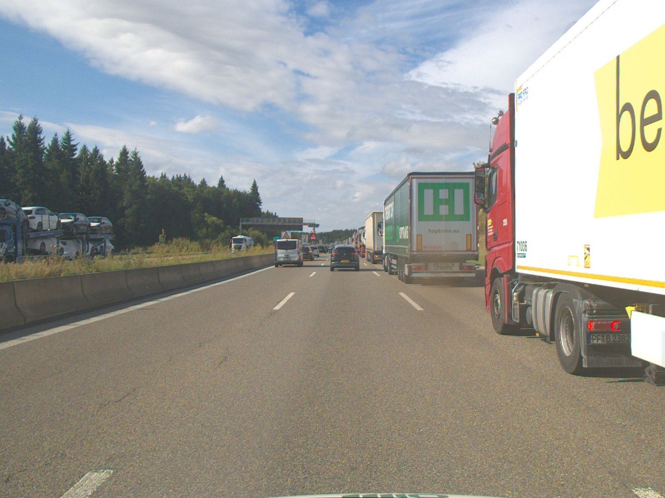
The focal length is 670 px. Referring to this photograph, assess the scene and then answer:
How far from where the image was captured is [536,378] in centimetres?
783

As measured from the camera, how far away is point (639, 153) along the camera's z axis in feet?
19.9

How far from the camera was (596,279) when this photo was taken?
7.18m

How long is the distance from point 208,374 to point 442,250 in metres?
17.1

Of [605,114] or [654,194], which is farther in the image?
[605,114]

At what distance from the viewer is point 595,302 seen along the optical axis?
7540 mm

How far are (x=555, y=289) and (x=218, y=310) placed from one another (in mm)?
9322

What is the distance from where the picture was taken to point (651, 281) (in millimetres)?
6136

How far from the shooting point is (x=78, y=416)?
617cm

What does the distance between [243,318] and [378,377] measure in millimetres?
7032

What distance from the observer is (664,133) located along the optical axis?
563 cm

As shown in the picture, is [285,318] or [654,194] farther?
[285,318]

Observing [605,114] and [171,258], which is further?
[171,258]

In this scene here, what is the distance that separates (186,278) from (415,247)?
9860 mm

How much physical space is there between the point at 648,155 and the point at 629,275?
1.13 m

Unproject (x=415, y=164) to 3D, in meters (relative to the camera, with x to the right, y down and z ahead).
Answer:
(3.02, -2.90, 24.18)

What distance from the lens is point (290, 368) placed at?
27.7ft

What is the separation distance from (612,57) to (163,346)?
7.39 m

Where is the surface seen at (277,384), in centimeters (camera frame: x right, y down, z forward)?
(-61, 144, 753)

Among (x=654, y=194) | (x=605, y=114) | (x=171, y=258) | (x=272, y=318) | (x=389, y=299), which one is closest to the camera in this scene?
(x=654, y=194)

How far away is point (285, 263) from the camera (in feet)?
161

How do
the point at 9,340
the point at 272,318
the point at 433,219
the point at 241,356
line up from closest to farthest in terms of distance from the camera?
the point at 241,356 < the point at 9,340 < the point at 272,318 < the point at 433,219

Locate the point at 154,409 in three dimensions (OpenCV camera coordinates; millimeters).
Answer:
(-1672, 1444, 6393)
